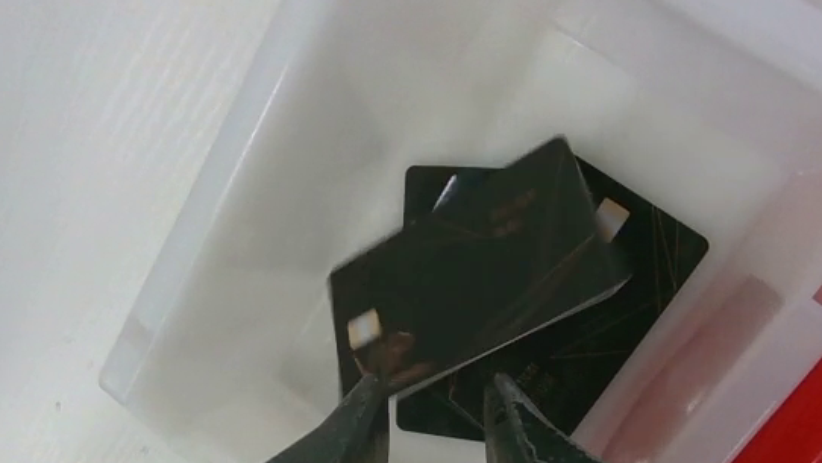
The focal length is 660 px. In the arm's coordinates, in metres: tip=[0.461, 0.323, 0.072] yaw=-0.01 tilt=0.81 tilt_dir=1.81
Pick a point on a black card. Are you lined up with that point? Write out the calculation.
Black card: at (501, 263)
Going straight down, the gripper lands at: (454, 370)
Error right in the picture ≈ 0.011 m
Error up in the picture ≈ 0.026 m
Picture right, in the arm's axes = (cos(yaw), sin(yaw)) = (cos(-0.01), sin(-0.01)) = (1.000, -0.010)
Picture up, in the arm's axes = (-sin(yaw), cos(yaw)) = (0.010, 1.000)
Move = error right * picture right + error up * picture up = 0.011 * (1.000, -0.010) + 0.026 * (0.010, 1.000) = (0.011, 0.026) m
New position = tip + move = (0.461, 0.323) + (0.011, 0.026) = (0.472, 0.349) m
Distance to move = sqrt(0.011^2 + 0.026^2) = 0.028 m
Lined up (within 0.02 m)? 0.028 >= 0.02, so no
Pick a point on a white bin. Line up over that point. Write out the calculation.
White bin: at (448, 52)
Going straight down, the gripper lands at: (454, 370)
Error right in the picture ≈ -0.009 m
Error up in the picture ≈ 0.087 m
Picture right, in the arm's axes = (cos(yaw), sin(yaw)) = (cos(-0.01), sin(-0.01)) = (1.000, -0.010)
Picture up, in the arm's axes = (-sin(yaw), cos(yaw)) = (0.010, 1.000)
Move = error right * picture right + error up * picture up = -0.009 * (1.000, -0.010) + 0.087 * (0.010, 1.000) = (-0.008, 0.087) m
New position = tip + move = (0.461, 0.323) + (-0.008, 0.087) = (0.453, 0.410) m
Distance to move = sqrt((-0.008)^2 + 0.087^2) = 0.087 m
Already lined up (within 0.02 m)? 0.087 >= 0.02, so no
